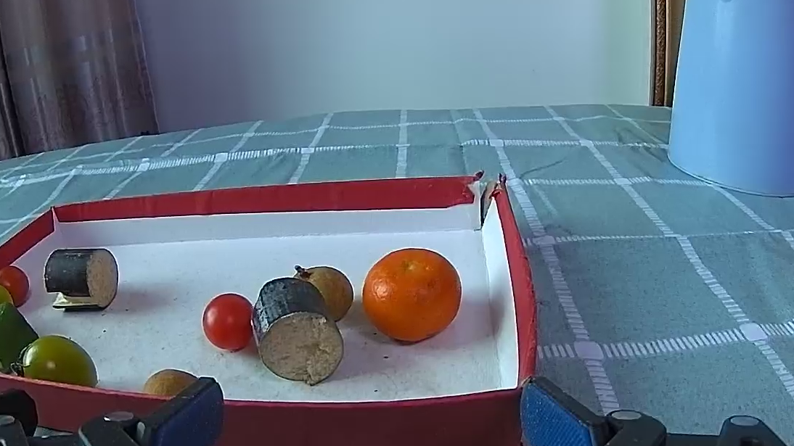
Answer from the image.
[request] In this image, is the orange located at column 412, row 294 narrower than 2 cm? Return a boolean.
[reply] False
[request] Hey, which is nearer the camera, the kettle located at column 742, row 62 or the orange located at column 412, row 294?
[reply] Closer: the orange
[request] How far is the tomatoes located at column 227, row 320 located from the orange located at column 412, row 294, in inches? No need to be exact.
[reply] Around 3 in.
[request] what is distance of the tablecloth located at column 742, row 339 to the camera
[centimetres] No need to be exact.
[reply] 21 cm, roughly.
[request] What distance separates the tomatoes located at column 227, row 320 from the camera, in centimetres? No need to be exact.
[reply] Estimated at 24 cm.
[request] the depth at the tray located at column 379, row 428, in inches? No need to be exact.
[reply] Roughly 7 in from the viewpoint.
